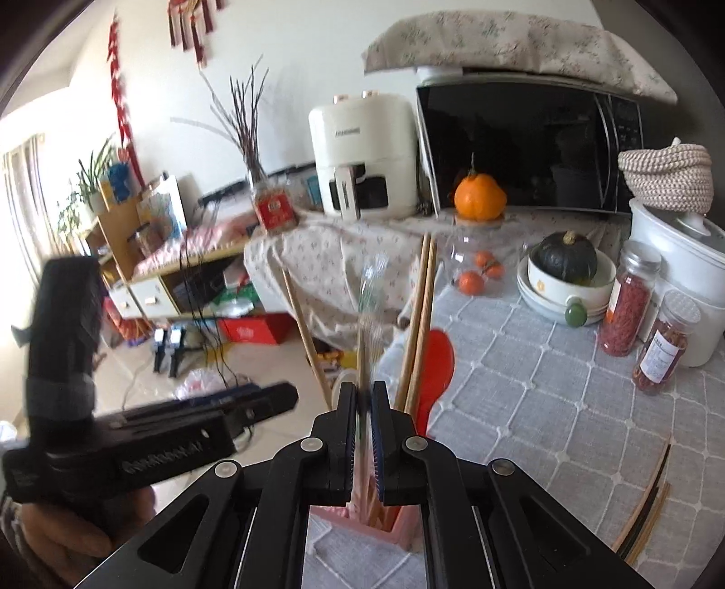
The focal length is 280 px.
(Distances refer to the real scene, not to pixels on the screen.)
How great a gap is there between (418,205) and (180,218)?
103.4 centimetres

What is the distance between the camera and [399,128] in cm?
47.6

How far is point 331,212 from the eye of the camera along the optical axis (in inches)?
24.03

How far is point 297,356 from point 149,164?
1.197m

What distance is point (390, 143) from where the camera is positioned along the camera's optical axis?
0.485 m

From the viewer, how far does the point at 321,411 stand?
2.352 feet

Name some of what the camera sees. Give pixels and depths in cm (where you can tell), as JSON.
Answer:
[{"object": "white rice cooker", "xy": [680, 254]}, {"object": "holder", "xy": [399, 528], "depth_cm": 12.2}, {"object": "red spoon", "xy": [437, 363], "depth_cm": 16.1}]

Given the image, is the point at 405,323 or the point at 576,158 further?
the point at 405,323

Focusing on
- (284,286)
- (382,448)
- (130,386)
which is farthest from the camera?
(130,386)

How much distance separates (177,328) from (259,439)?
2.412 ft

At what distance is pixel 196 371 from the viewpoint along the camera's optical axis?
83.4 cm

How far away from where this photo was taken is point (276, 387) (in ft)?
0.493

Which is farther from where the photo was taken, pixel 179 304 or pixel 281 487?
pixel 179 304

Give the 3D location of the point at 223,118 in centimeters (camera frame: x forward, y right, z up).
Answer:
(69.6, -49.5, 70.6)

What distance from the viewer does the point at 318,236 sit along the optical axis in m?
0.609

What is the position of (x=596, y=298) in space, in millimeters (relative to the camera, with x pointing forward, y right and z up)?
(272, 302, 27)

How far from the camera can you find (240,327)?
1007mm

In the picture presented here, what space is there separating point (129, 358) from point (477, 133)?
1.923 metres
